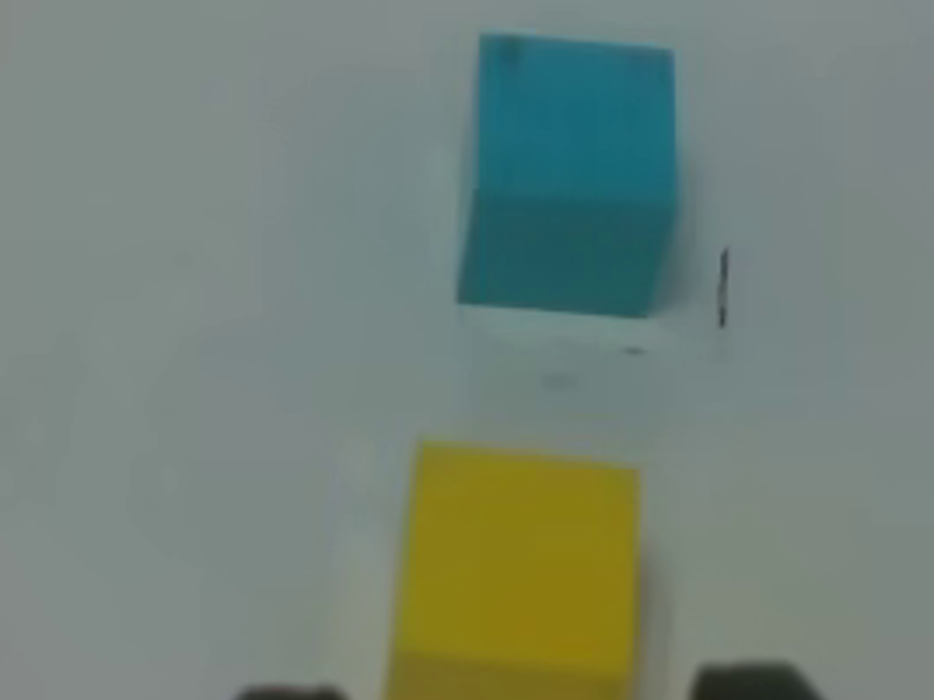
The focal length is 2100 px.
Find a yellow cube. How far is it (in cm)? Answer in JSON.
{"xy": [512, 586], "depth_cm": 35.7}
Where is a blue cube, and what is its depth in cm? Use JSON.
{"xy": [564, 166], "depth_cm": 41.1}
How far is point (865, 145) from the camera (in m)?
0.468
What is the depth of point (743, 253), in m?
0.447
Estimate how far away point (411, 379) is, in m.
0.421
